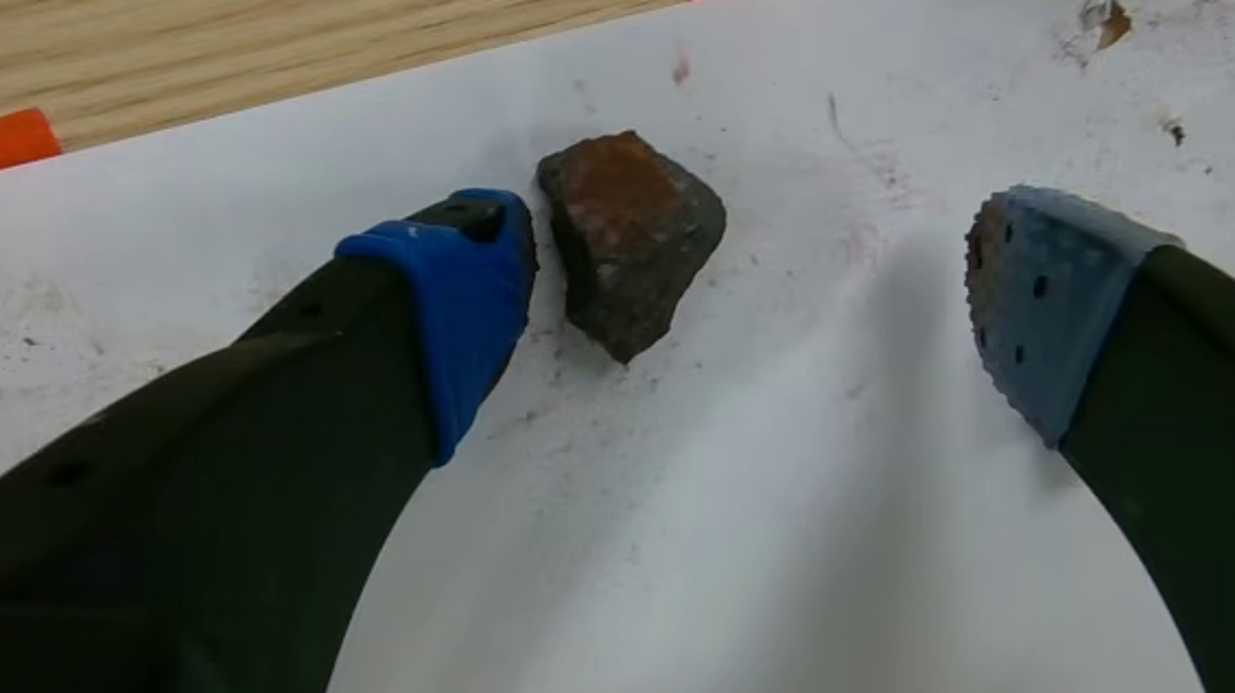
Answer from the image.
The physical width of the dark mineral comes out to 2.4 cm.
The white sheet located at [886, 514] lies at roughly 13.6 cm from the camera.
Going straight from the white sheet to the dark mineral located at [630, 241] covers 6.6 cm.
